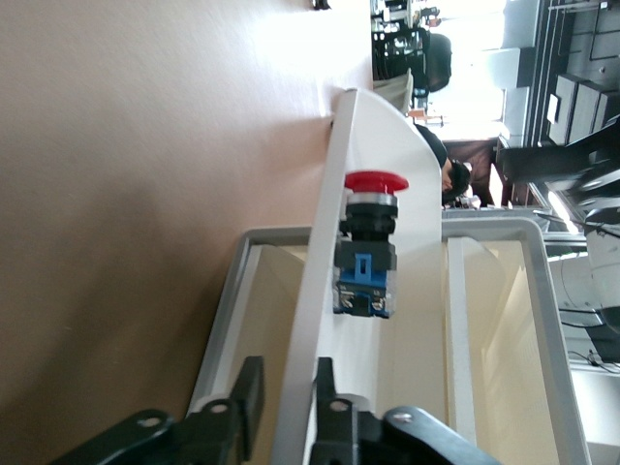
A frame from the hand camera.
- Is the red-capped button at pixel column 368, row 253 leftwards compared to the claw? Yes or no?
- no
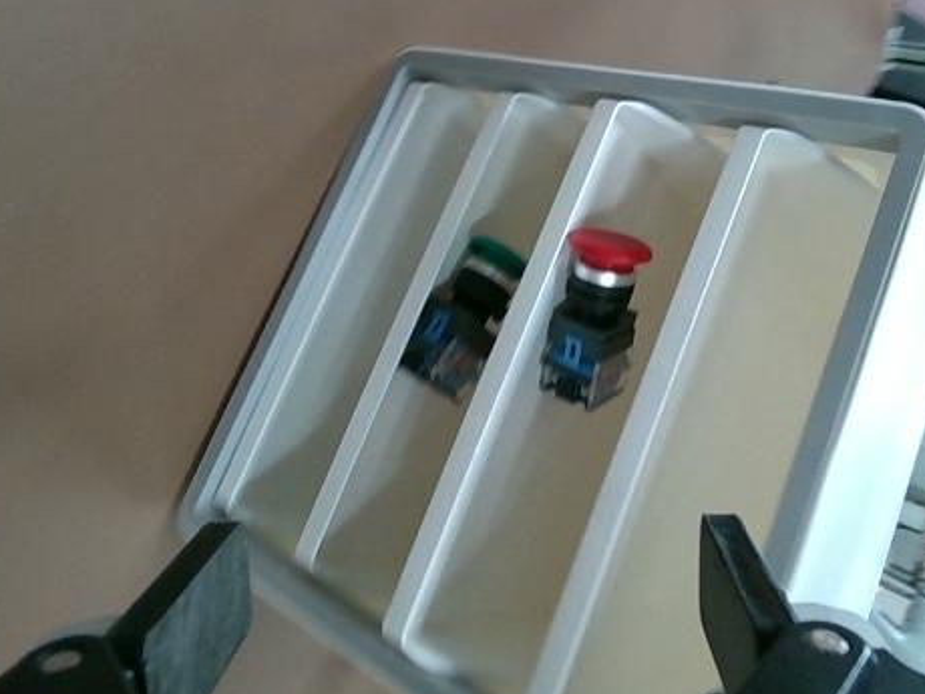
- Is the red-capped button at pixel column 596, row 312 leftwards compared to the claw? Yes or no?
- no
